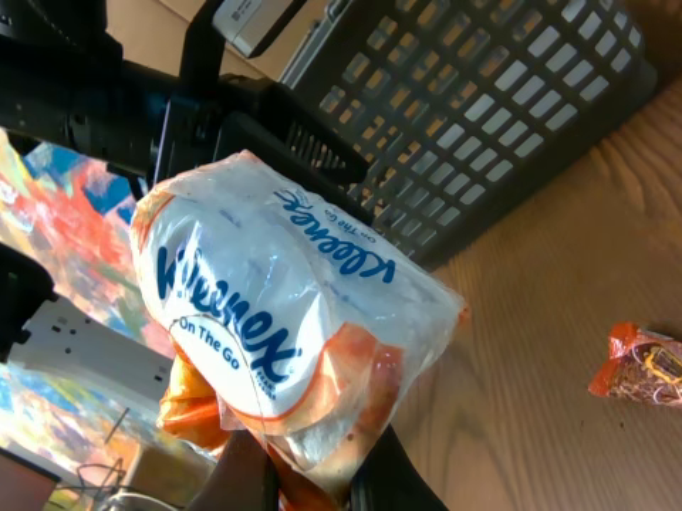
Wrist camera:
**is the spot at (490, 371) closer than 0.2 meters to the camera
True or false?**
false

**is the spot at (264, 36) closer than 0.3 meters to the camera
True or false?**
true

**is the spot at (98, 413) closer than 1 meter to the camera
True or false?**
false

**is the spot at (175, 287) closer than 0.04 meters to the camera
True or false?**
false

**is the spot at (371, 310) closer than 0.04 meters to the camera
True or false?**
false

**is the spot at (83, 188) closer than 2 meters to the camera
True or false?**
true

